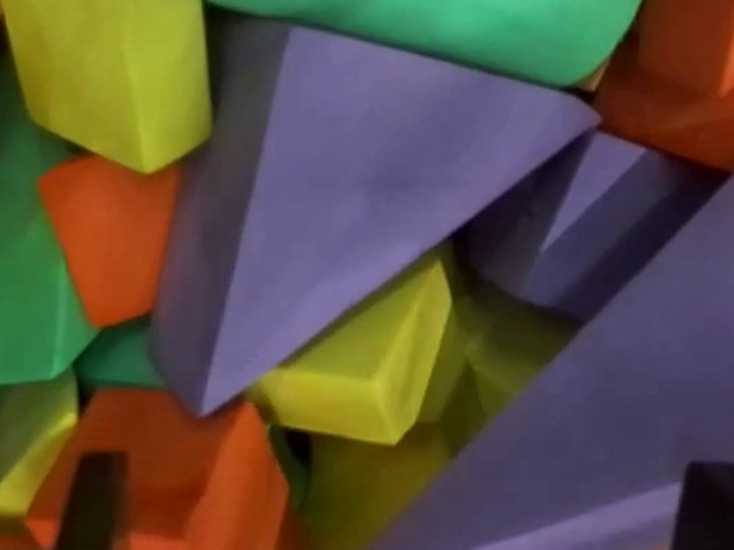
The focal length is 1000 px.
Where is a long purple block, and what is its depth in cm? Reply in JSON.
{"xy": [369, 145], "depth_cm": 18.5}
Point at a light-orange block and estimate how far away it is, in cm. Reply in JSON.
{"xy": [108, 203], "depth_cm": 20.7}
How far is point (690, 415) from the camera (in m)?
0.179
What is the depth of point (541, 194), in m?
0.209
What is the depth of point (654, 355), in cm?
18.5
